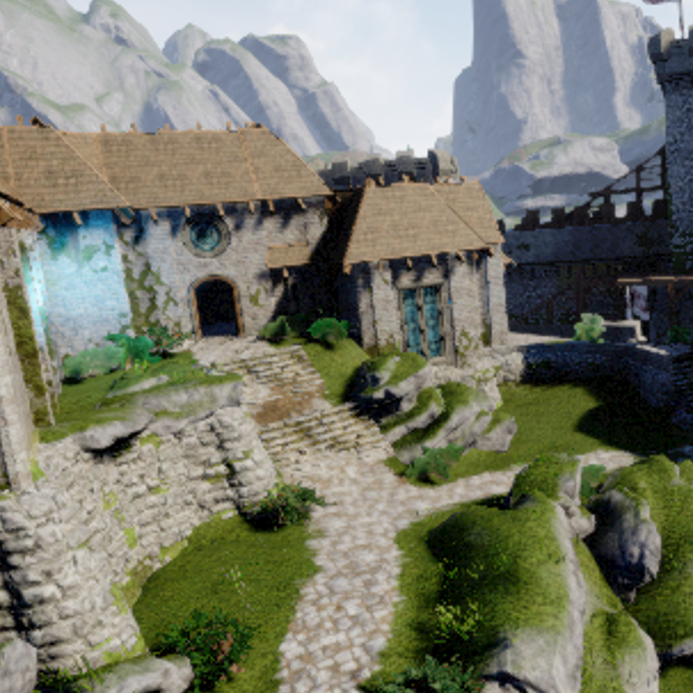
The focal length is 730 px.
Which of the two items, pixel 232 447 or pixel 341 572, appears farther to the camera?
pixel 232 447

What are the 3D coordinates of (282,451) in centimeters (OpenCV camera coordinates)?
(-205, 371, 2661)

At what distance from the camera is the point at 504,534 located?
17657 mm

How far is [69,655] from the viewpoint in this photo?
585 inches

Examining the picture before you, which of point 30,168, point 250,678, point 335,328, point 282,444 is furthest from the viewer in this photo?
point 335,328

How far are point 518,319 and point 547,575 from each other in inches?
1649

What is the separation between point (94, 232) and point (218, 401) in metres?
10.1

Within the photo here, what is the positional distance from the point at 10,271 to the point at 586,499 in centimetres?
1710

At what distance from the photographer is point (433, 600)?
17.4m

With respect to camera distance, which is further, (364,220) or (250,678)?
(364,220)

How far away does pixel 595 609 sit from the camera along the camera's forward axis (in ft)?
58.0

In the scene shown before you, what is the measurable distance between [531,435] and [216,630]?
17.9m

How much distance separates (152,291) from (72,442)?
48.3 feet

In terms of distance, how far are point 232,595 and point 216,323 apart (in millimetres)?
22393

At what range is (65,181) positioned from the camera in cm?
2914

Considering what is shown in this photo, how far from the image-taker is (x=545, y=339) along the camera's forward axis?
41.4m

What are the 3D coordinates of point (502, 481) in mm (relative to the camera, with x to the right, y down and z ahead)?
(5440, 4679, 24735)

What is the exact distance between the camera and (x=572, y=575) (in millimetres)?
16439

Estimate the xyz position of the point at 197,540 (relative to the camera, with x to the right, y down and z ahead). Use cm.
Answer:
(-404, 556, 2209)

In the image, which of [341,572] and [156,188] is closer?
[341,572]

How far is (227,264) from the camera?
33.9 metres

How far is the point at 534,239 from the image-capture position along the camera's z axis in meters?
57.0

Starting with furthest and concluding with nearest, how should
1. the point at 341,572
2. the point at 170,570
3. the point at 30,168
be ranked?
the point at 30,168
the point at 170,570
the point at 341,572
